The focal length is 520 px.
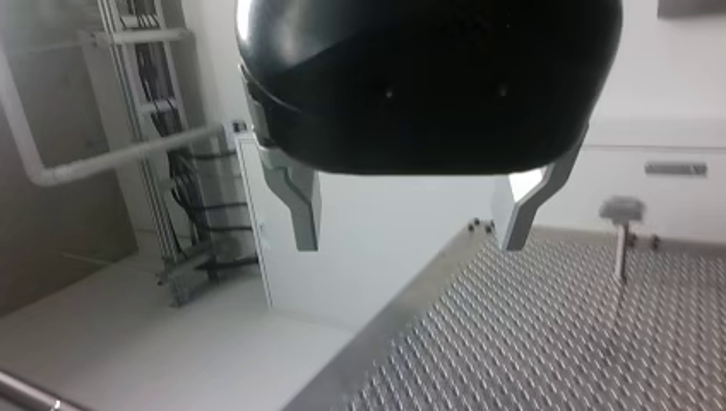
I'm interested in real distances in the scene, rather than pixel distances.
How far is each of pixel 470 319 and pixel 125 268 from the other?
91.64 inches

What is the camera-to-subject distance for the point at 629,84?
4.345ft

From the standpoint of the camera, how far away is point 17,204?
2225 mm

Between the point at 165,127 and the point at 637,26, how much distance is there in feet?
5.405

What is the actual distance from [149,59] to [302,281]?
3.312 feet

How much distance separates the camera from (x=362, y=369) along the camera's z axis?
21.36 inches

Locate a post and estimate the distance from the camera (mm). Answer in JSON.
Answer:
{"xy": [622, 238], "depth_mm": 646}

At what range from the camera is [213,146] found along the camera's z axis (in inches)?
84.06

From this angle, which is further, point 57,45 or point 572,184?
point 57,45

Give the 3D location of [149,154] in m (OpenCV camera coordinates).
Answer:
(-0.785, -0.239, 1.870)

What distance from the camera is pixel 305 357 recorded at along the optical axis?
66.59 inches

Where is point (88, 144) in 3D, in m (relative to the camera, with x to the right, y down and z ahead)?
(-1.204, -0.330, 2.241)

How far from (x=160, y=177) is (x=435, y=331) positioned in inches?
70.09

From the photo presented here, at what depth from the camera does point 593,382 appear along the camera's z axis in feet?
1.605

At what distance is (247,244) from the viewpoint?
224.1 centimetres

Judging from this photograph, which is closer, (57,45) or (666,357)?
(666,357)

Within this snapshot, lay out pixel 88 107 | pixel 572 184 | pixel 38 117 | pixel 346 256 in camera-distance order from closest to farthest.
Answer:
pixel 572 184 → pixel 346 256 → pixel 38 117 → pixel 88 107

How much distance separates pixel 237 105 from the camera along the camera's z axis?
6.665 ft
